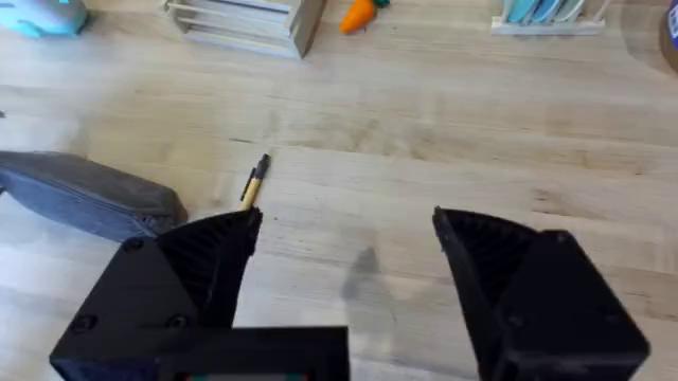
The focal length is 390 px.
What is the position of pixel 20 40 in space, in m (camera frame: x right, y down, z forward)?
(-0.502, -0.225, 0.603)

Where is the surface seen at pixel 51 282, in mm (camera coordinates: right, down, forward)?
(-366, 122, 485)

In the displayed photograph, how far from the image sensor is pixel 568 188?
42.6cm

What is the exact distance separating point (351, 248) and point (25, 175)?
36.5cm

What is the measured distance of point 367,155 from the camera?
47.1 centimetres

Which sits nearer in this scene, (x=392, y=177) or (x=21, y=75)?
(x=392, y=177)

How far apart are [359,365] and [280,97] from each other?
33.7 centimetres

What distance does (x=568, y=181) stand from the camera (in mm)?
429

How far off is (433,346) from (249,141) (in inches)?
12.81

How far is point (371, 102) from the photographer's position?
0.490 metres

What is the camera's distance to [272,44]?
52.0 cm

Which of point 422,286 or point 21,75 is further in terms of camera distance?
point 21,75

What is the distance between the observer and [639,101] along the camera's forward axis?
1.455ft

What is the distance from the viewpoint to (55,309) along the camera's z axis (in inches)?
18.68

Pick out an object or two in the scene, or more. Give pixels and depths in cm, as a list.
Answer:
- pen [254,182]: 47.3 cm
- bag [86,196]: 41.4 cm

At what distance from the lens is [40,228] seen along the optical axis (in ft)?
1.663

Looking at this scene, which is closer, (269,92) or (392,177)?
(392,177)

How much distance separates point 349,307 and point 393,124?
0.732ft
